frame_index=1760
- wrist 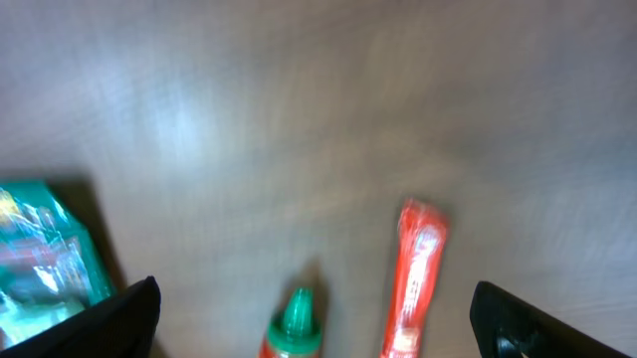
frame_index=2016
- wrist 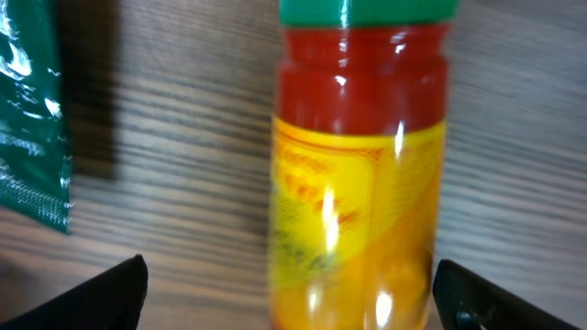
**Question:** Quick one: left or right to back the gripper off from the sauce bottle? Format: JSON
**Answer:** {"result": "left"}

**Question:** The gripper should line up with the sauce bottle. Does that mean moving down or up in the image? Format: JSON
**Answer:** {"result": "up"}

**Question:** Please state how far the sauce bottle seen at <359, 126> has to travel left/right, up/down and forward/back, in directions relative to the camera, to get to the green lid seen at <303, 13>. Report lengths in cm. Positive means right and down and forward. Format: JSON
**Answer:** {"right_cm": -1.6, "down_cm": -3.3, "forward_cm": 0.2}

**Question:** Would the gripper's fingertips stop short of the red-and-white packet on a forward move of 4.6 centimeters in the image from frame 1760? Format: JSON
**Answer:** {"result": true}

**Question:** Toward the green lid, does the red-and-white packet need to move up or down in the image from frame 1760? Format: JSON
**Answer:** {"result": "down"}

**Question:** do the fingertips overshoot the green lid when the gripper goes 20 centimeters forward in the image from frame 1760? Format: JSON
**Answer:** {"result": true}

